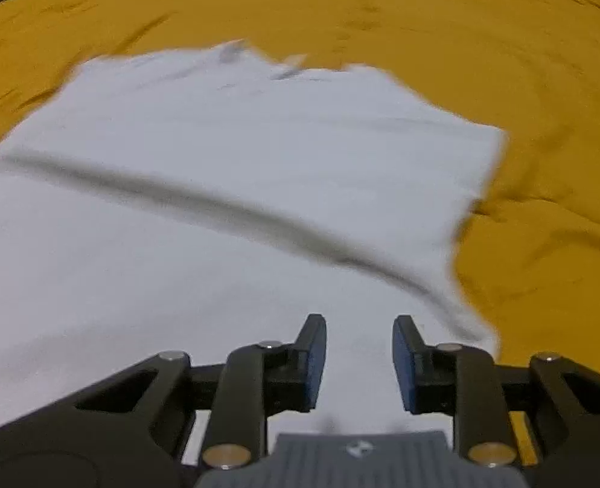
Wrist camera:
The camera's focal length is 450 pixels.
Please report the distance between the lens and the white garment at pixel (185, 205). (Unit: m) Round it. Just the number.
0.34
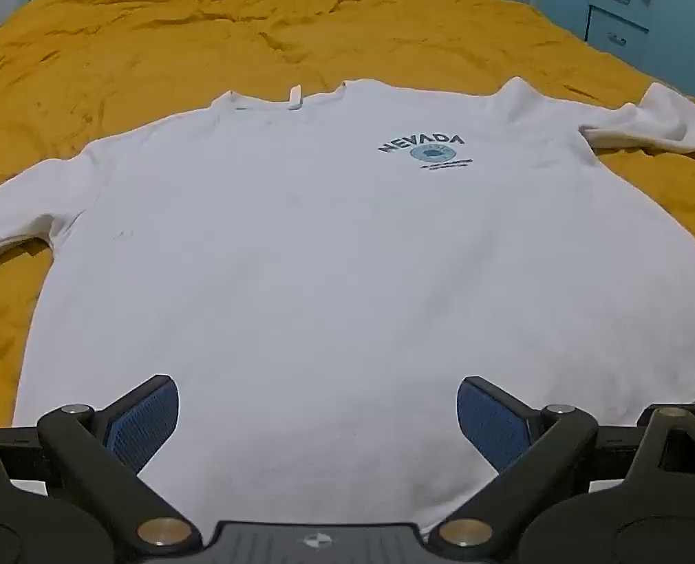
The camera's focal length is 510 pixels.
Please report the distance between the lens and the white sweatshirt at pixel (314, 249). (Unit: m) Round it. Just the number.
0.35
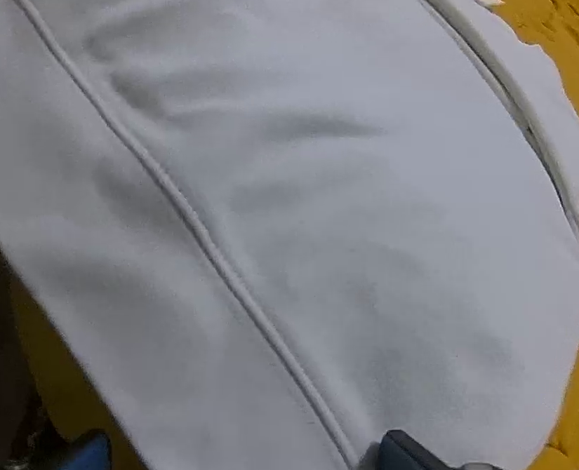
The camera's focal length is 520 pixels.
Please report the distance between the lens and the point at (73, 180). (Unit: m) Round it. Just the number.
0.14
